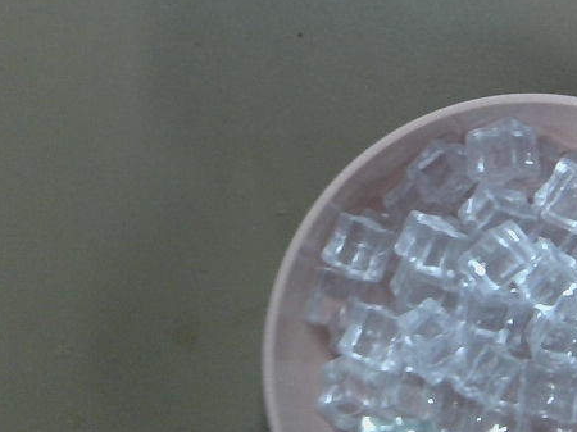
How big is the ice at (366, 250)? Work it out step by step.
Actual size ≈ 2.7 cm
Edge pixels: (332, 234), (386, 260)
Apparent size = √((386 − 332)² + (260 − 234)²) = 60 px
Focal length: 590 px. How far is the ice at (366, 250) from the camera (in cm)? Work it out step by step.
Depth = focal length × actual size / apparent size = 590 × 2.7 / 60 = 26.6 cm
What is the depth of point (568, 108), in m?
0.223
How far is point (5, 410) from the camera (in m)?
0.318
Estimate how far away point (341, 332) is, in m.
0.259
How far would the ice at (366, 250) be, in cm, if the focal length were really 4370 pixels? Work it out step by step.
Depth = focal length × actual size / apparent size = 4370 × 2.7 / 60 = 196.7 cm
